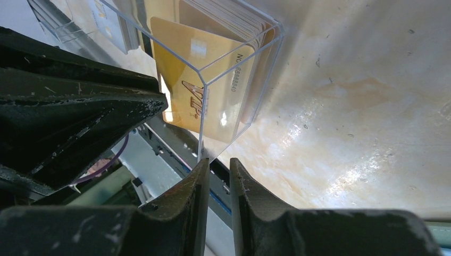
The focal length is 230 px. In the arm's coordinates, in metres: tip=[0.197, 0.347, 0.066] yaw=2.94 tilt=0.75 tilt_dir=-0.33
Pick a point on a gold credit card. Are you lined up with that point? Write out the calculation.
Gold credit card: at (199, 46)
Where the gripper would land if it went straight down: (266, 120)
Error right in the image ≈ -0.022 m
Error up in the image ≈ 0.067 m
Image right, in the arm's axes = (cos(yaw), sin(yaw)) = (cos(2.94), sin(2.94)) = (-0.980, 0.200)
Image up, in the arm's axes = (-sin(yaw), cos(yaw)) = (-0.200, -0.980)
Move = error right × image right + error up × image up = -0.022 × (-0.980, 0.200) + 0.067 × (-0.200, -0.980) = (0.008, -0.070) m
Goal = tip + move = (0.197, 0.347) + (0.008, -0.070) = (0.205, 0.277) m
Distance to move = √(0.008² + (-0.070)²) = 0.070 m
Lined up (within 0.02 m)? 0.070 ≥ 0.02, so no
